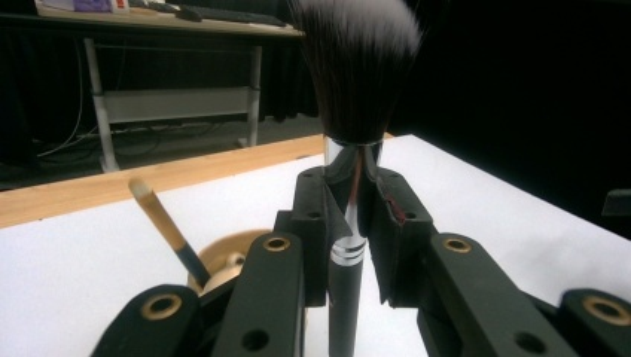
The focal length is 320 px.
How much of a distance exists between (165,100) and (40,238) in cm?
147.3

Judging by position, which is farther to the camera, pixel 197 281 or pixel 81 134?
pixel 81 134

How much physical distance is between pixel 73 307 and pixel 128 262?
5.0cm

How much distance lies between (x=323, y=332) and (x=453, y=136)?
1.125m

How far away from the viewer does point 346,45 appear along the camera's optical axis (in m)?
0.073

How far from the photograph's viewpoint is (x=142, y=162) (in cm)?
167.9

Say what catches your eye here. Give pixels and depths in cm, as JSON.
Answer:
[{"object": "silver-ferruled black makeup brush", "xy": [357, 95], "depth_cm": 7.9}]

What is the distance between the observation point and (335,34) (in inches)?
2.86

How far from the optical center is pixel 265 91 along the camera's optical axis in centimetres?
224.8

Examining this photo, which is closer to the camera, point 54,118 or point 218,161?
point 218,161

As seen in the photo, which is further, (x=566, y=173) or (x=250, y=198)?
(x=566, y=173)

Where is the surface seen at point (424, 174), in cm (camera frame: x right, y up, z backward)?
(17.5, 0.7, -52.1)

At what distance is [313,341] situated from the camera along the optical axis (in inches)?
9.65

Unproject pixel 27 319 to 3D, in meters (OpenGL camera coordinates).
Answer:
(-0.203, -0.099, -0.226)

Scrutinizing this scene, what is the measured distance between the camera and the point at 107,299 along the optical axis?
24.8cm

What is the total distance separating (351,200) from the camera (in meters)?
0.091

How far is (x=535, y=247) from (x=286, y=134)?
6.762 feet

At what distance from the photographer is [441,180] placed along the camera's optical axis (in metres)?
0.513
